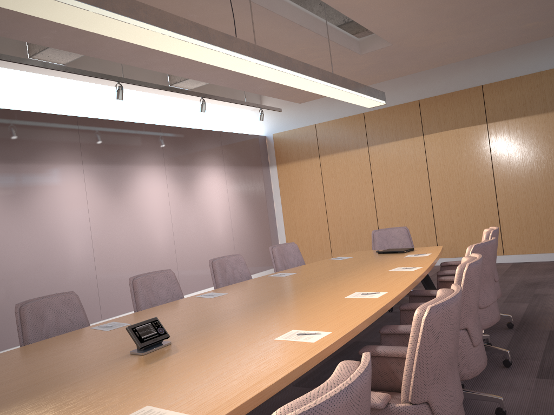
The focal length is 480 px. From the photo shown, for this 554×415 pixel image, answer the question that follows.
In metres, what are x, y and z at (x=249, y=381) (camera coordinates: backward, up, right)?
(-1.78, -0.64, -0.10)

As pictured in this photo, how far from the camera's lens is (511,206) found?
8.01 m

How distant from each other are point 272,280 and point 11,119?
162 inches

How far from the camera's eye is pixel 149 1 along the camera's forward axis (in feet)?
12.2

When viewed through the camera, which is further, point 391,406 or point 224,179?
point 224,179

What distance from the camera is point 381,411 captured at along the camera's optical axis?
70.5 inches

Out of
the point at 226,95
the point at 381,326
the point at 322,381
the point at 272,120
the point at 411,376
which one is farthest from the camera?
the point at 272,120

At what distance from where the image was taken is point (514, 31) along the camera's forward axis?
18.3 feet

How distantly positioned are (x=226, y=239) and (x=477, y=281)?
269 inches

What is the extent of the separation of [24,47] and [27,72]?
433mm

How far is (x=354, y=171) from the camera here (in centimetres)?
954

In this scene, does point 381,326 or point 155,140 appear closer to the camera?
point 381,326

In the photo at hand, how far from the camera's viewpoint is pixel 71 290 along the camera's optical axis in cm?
644

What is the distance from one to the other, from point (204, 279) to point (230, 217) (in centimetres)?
139

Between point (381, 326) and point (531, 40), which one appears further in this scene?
point (531, 40)

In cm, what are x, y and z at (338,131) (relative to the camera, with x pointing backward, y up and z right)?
(-966, 153, 125)

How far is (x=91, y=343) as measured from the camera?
8.89 feet

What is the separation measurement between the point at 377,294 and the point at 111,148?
17.7 feet

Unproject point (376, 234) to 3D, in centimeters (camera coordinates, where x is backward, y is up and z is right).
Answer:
(-620, -35, 128)

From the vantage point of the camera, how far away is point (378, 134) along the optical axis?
30.2ft

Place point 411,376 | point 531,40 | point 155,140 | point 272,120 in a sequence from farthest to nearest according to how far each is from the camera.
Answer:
point 272,120, point 155,140, point 531,40, point 411,376

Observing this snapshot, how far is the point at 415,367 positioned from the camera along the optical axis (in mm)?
1755

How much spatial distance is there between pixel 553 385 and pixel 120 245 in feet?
19.1
